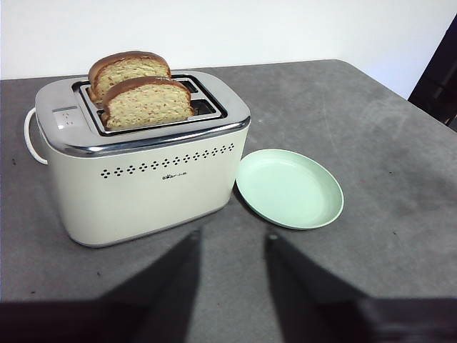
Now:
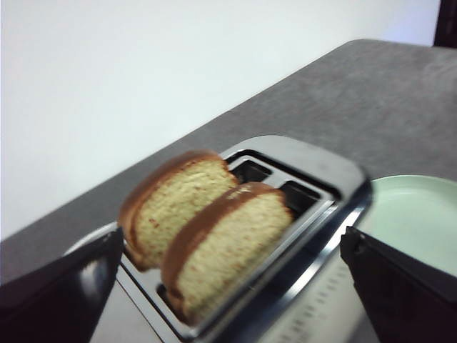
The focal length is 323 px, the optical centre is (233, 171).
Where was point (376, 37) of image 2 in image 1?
[360, 68]
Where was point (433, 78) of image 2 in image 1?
[372, 111]
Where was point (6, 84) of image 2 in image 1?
out of view
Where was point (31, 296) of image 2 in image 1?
on the gripper
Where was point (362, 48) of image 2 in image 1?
[340, 69]
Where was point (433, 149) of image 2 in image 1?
[334, 151]
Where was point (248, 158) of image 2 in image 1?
[188, 80]
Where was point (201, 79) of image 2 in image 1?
[198, 30]
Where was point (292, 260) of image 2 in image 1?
[178, 128]
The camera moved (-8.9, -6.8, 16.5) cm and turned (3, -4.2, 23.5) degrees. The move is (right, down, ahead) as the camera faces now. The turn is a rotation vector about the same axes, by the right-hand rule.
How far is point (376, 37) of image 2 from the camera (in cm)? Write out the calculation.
Same point in image 1: (360, 68)
Lens distortion: small
With the camera's turn undone = (360, 68) rotated by (-3, 4.2, -23.5) degrees = (335, 37)
Shift in x = 335 − 376 = -41 px
Pixels from centre = 335 − 233 = 102 px
Depth = (focal length × move right − pixels from centre × move ahead) ÷ shift = (323 × (-8.9) − 102 × 16.5) ÷ (-41) = (-2874.7 − 1683) ÷ (-41) = -4557.7 ÷ (-41) = 111.2 cm
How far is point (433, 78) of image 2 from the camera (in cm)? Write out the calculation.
Same point in image 1: (372, 111)
Lens distortion: small
With the camera's turn undone = (372, 111) rotated by (-3, 4.2, -23.5) degrees = (365, 70)
Shift in x = 365 − 433 = -68 px
Pixels from centre = 365 − 233 = 132 px
Depth = (focal length × move right − pixels from centre × move ahead) ÷ shift = (323 × (-8.9) − 132 × 16.5) ÷ (-68) = (-2874.7 − 2178) ÷ (-68) = -5052.7 ÷ (-68) = 74.3 cm
